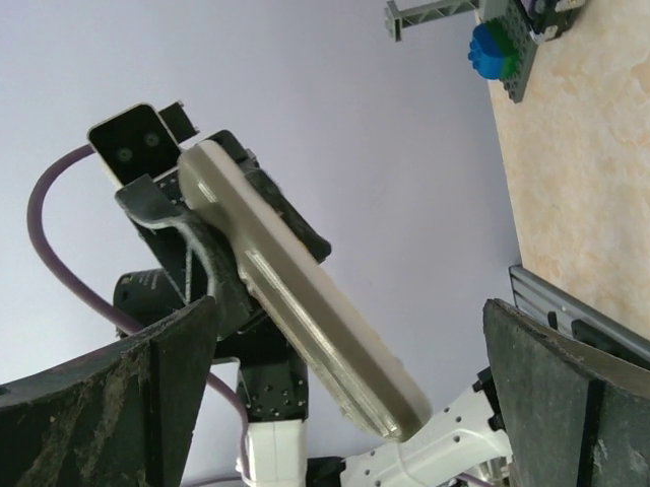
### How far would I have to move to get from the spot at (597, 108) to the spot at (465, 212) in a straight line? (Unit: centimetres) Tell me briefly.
~33.2 centimeters

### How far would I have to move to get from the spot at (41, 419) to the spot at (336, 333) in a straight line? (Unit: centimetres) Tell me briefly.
~8.4 centimeters

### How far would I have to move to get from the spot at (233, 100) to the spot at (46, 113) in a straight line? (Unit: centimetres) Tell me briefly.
~27.7 centimeters

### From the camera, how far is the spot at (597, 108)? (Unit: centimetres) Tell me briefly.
Looks like 38.2 centimeters.

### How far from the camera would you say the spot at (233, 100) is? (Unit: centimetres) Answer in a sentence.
It's 67.8 centimeters away.

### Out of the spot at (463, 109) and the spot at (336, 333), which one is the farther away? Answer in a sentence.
The spot at (463, 109) is further.

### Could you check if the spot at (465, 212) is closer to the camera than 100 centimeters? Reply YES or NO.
YES

